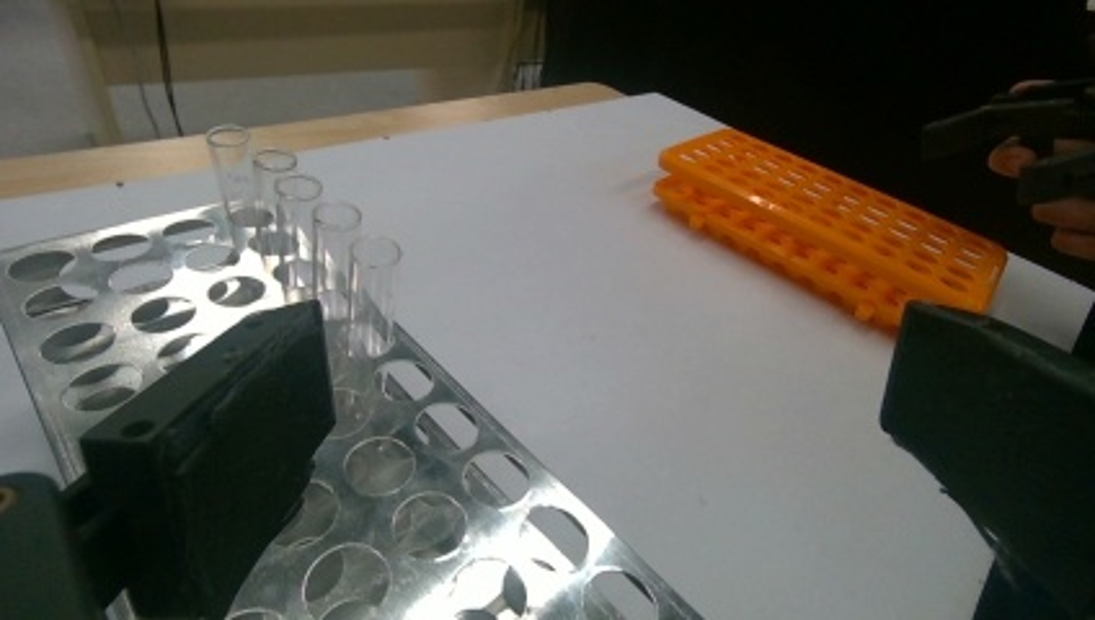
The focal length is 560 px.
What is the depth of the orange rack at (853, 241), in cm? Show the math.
Physical size: about 23.5 cm
Opposite edges: (662, 166), (987, 306)
Size in the image = sqrt((987 - 662)^2 + (306 - 166)^2) = 354 px
Depth = focal length * physical size / size in the image = 560 * 23.5 / 354 = 37.2 cm
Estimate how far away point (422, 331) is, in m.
0.31
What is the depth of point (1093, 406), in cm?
6.2
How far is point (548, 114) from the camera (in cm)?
60.2
